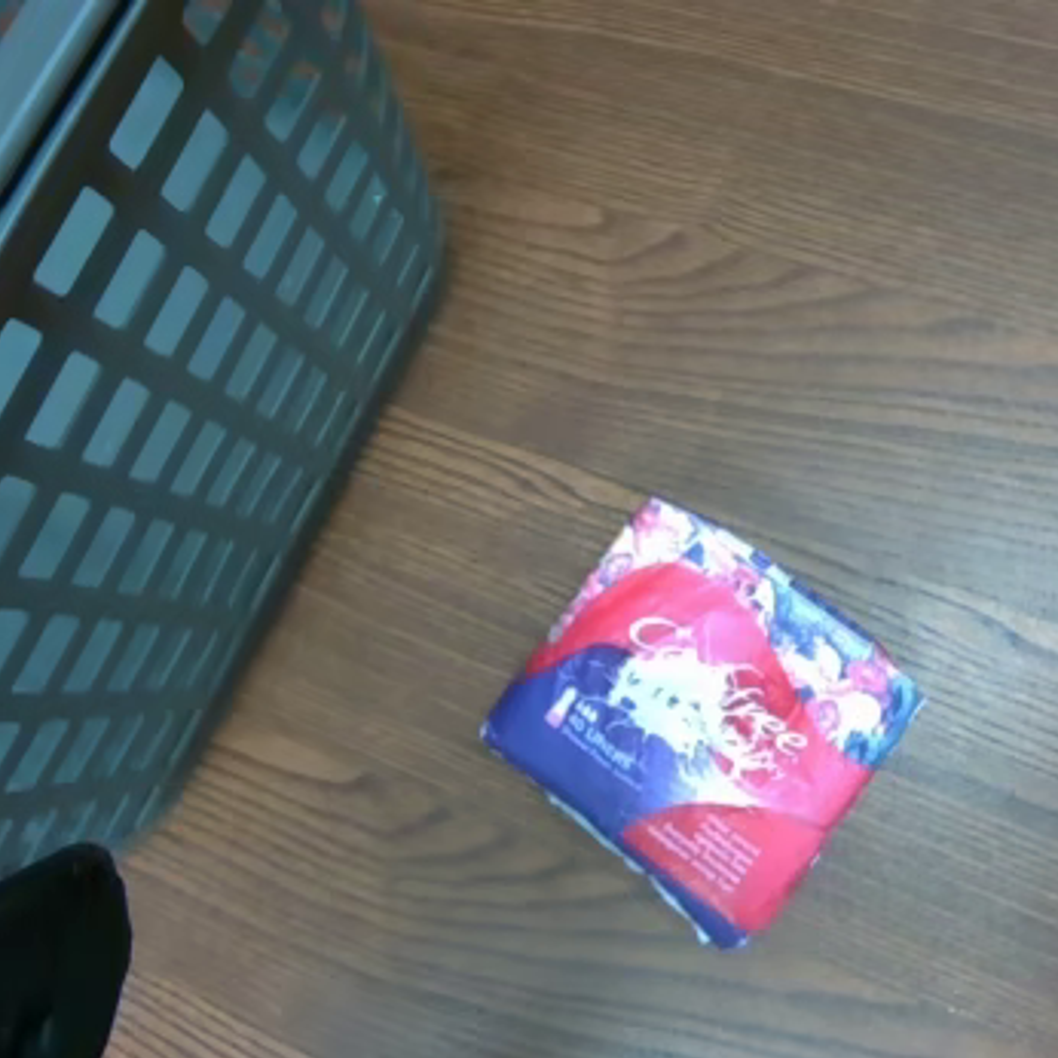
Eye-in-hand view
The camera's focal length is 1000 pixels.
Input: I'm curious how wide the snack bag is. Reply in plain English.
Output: About 128 mm, judging by the image.
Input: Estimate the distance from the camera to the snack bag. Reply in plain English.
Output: Maybe 369 mm.
